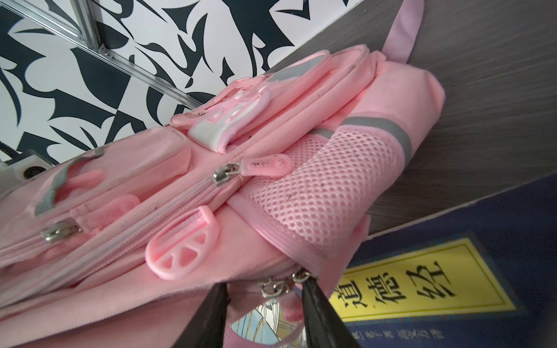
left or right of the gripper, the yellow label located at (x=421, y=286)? right
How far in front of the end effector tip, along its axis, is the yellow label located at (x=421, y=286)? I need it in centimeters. 1.5 centimetres
